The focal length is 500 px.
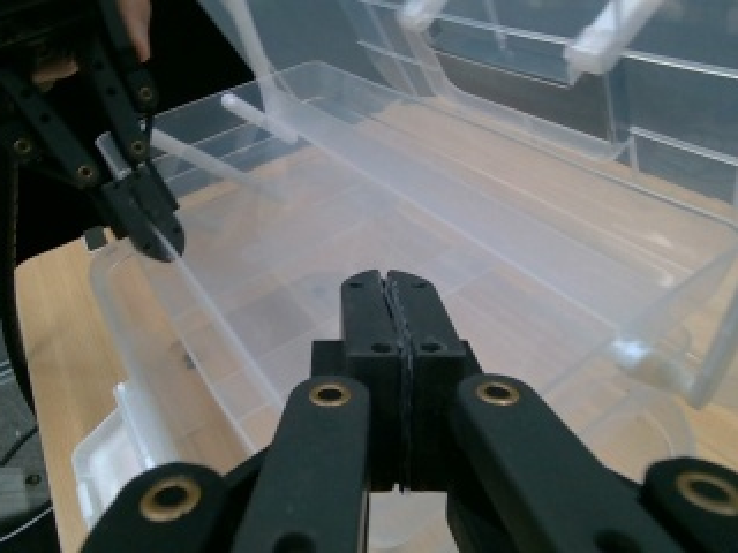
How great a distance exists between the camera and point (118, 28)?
8.24 inches

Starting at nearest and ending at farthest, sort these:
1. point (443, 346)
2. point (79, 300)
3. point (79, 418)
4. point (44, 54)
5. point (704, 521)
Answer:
point (704, 521), point (443, 346), point (44, 54), point (79, 418), point (79, 300)

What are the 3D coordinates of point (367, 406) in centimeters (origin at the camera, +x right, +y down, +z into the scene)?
(0.0, 1.8, 6.8)

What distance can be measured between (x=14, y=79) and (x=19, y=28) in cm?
2.0

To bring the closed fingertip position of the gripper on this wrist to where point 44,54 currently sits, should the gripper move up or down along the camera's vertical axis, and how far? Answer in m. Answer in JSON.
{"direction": "up", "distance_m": 0.100}

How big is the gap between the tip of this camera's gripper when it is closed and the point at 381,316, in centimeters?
1.9

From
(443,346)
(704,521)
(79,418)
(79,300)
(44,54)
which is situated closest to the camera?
(704,521)

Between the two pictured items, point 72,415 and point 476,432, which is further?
point 72,415

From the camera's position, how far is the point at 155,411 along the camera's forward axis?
0.240 m

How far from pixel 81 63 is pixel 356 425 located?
0.707ft

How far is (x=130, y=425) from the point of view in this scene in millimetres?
227

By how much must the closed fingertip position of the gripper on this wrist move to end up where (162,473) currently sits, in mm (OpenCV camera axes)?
(-26, 16, -57)

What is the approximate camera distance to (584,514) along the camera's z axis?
0.050 meters

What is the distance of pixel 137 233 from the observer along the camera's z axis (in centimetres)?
20.9

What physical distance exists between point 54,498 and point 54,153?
0.237 m

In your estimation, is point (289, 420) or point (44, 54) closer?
point (289, 420)

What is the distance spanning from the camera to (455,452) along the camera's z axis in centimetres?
7.5

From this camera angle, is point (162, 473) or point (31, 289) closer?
point (162, 473)

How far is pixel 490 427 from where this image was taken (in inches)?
2.49

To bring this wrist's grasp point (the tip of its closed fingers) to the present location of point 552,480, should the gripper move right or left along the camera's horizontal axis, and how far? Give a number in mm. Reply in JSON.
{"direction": "right", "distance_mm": 17}

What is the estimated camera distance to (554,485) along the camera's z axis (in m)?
0.054

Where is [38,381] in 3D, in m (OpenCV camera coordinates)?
(-0.265, 0.084, 0.385)

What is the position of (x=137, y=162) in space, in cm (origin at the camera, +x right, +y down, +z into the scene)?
(-10.0, -4.9, 21.1)

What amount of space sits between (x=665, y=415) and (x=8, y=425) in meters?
1.298

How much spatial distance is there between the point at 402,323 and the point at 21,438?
4.155 feet

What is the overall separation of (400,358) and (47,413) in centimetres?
38.3

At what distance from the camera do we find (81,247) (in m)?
0.523
